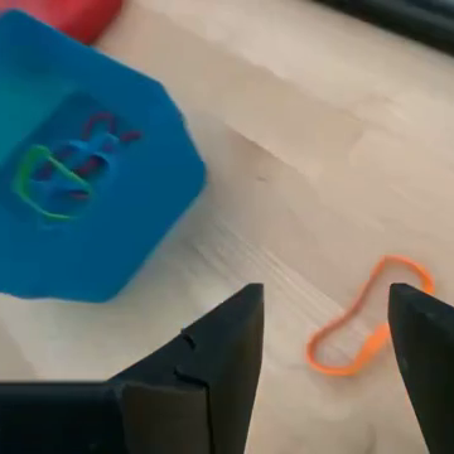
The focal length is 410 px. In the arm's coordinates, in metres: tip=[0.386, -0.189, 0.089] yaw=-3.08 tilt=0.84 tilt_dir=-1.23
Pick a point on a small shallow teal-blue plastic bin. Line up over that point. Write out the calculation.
Small shallow teal-blue plastic bin: at (38, 151)
Going straight down, the gripper lands at: (366, 351)
Offset right in the image ≈ -0.230 m
Offset up in the image ≈ 0.150 m
Image right, in the arm's axes = (cos(yaw), sin(yaw)) = (cos(-3.08), sin(-3.08)) = (-0.998, -0.062)
Image up, in the arm's axes = (-sin(yaw), cos(yaw)) = (0.062, -0.998)
Move = offset right × image right + offset up × image up = -0.230 × (-0.998, -0.062) + 0.150 × (0.062, -0.998) = (0.239, -0.135) m
New position = tip + move = (0.386, -0.189) + (0.239, -0.135) = (0.625, -0.324) m
Length of the move = √(0.239² + (-0.135)²) = 0.274 m
Lined up before the move (within 0.02 m)? 0.274 ≥ 0.02, so no
